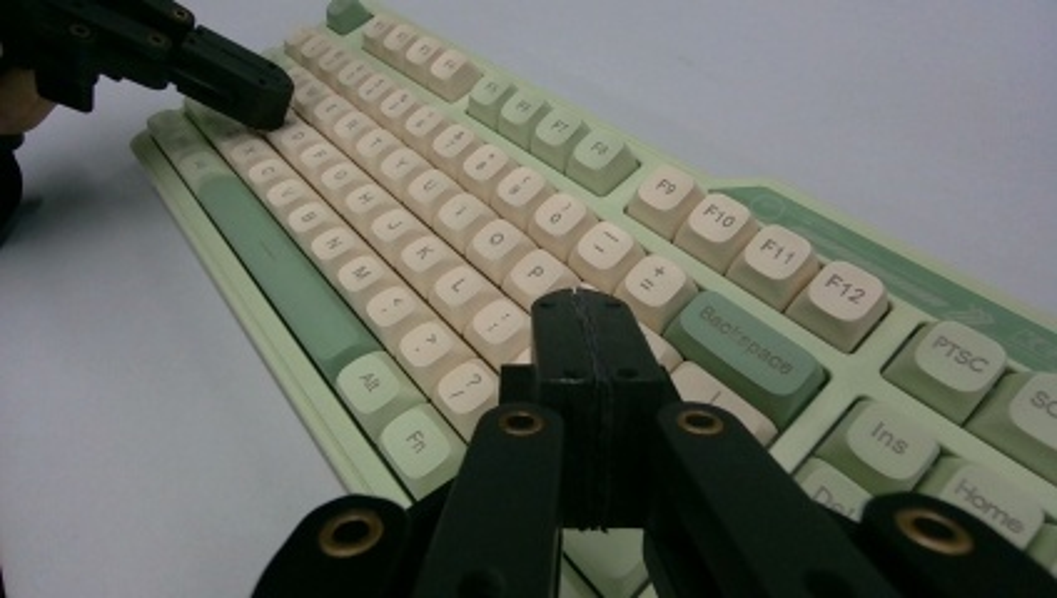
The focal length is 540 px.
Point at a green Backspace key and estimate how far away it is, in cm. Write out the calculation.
Position in the image: (749, 357)
Endpoints: (686, 307), (806, 401)
Apparent size = √((806 - 686)² + (401 - 307)²) = 152 px
True size ≈ 3.5 cm
Distance = focal length × true size / apparent size = 540 × 3.5 / 152 = 12.4 cm
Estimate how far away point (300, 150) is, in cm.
21.7
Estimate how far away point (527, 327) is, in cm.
15.0
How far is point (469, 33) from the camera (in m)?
0.314
